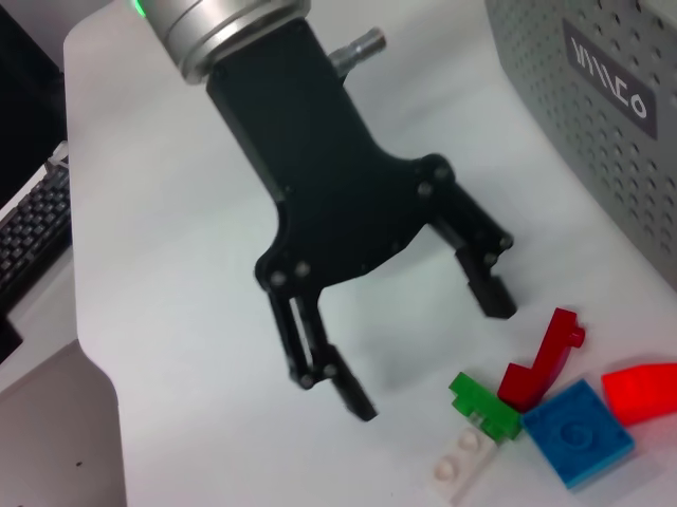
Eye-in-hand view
Hey, which is nearer the camera, the keyboard at (32, 226) or the green block at (481, 401)?

green block

Order the point at (409, 85) and the point at (48, 101) by distance to the camera: which is closest?

point at (409, 85)

Say how far the keyboard at (32, 226) is from the green block at (481, 401). Give it in cm.

71.0

the depth at the point at (530, 231) (cm)?

32.4

How far does the camera sit from the point at (513, 269) (cm)?

31.7

Is the distance from the camera to the point at (410, 228) smaller than the distance from the camera to the point at (21, 306)? Answer yes or no.

yes

